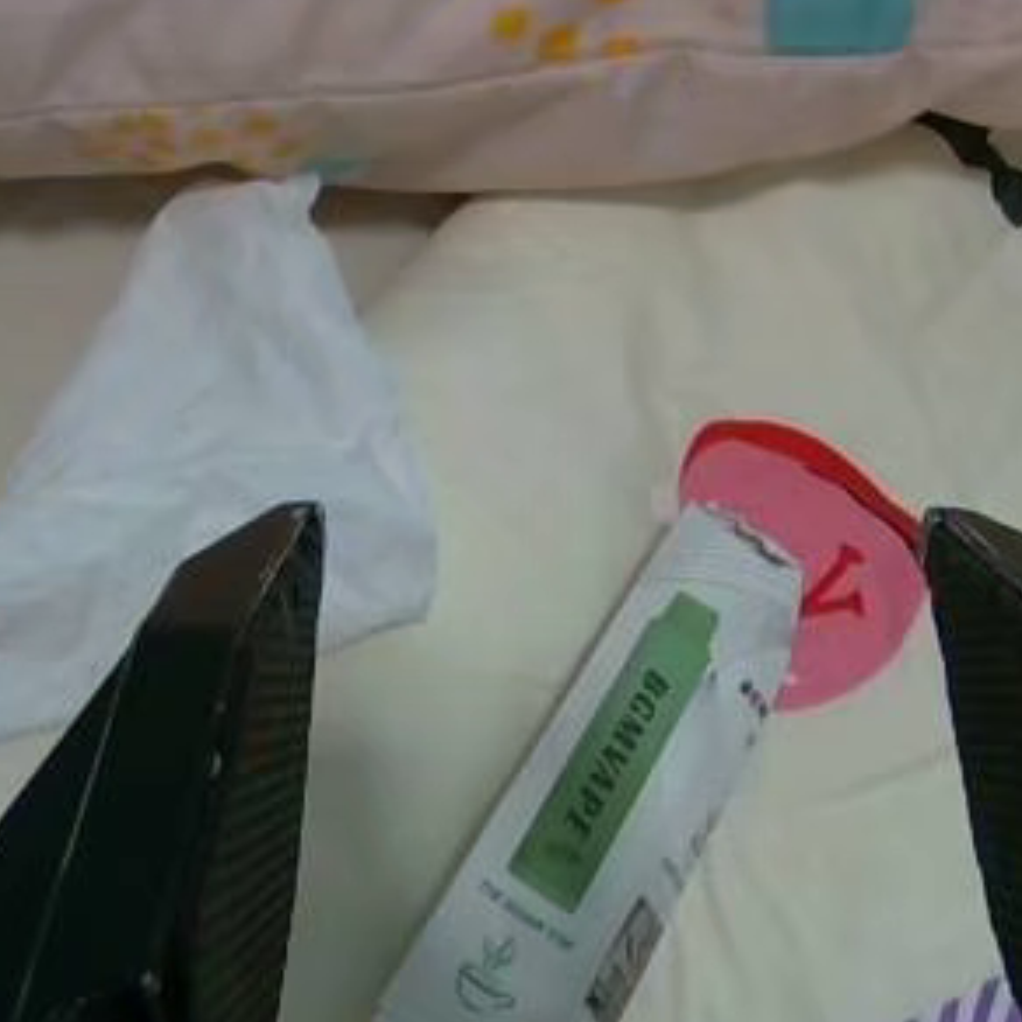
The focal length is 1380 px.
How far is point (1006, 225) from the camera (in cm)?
40.7
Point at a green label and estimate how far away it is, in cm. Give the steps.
Location: (568, 838)
Edges: (539, 893), (700, 602)
Size in the image = √((700 - 539)² + (893 - 602)²) = 333 px
Actual size ≈ 7.2 cm
Distance = focal length · actual size / size in the image = 1380 · 7.2 / 333 = 29.8 cm
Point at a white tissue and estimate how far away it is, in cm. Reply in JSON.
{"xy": [225, 397], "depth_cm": 30.6}
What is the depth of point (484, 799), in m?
0.294
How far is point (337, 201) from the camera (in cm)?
37.8
